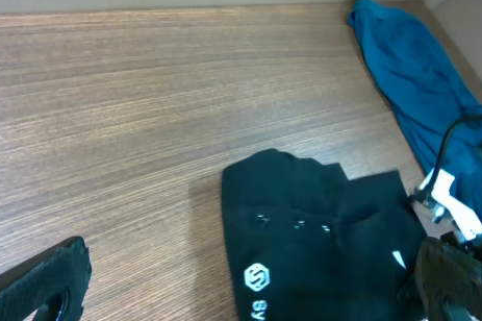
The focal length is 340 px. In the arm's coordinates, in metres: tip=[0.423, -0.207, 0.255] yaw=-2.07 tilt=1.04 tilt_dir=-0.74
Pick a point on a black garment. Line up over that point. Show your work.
Black garment: pixel (319, 227)
Where the gripper would land: (141, 306)
Error right in the picture ≈ 0.161 m
Error up in the picture ≈ 0.076 m
Picture right, in the arm's axes = (cos(yaw), sin(yaw)) = (cos(-2.07), sin(-2.07)) = (-0.479, -0.878)
Picture up, in the arm's axes = (-sin(yaw), cos(yaw)) = (0.878, -0.479)
Move = error right × picture right + error up × picture up = 0.161 × (-0.479, -0.878) + 0.076 × (0.878, -0.479) = (-0.010, -0.178) m
New position = tip + move = (0.423, -0.207) + (-0.010, -0.178) = (0.413, -0.385) m
Distance to move = √((-0.010)² + (-0.178)²) = 0.178 m
Lined up already (within 0.02 m)? 0.178 ≥ 0.02, so no
